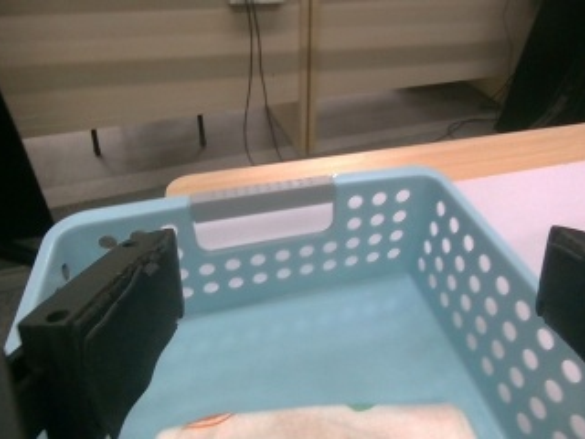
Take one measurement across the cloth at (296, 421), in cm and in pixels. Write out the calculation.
True span ≈ 12.8 cm
Endpoints: (194, 421), (467, 421)
Apparent span = 467 - 194 = 273 px
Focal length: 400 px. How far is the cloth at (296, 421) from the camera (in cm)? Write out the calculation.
Distance = focal length · true span / apparent span = 400 · 12.8 / 273 = 18.8 cm
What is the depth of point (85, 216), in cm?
19.7
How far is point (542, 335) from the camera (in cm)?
16.9
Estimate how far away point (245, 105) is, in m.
1.360
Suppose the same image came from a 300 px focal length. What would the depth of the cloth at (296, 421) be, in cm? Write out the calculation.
Distance = focal length · true span / apparent span = 300 · 12.8 / 273 = 14.1 cm
